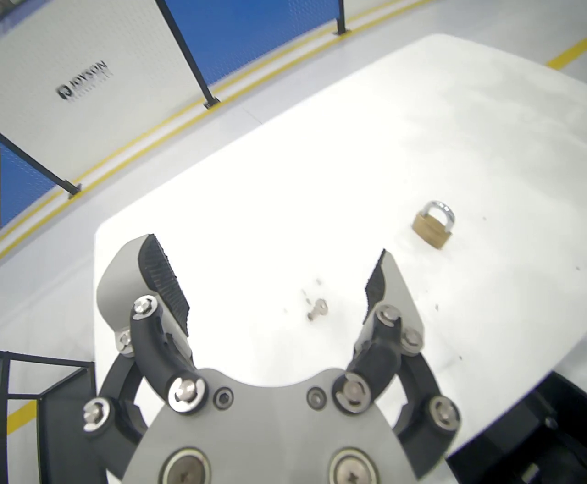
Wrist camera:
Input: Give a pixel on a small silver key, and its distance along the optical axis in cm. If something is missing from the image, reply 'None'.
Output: 317,309, 27.2 centimeters
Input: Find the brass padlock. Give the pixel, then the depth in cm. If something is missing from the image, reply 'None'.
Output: 434,224, 25.5 centimeters
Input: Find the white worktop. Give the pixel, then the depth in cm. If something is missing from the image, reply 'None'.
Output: 367,115, 42.1 centimeters
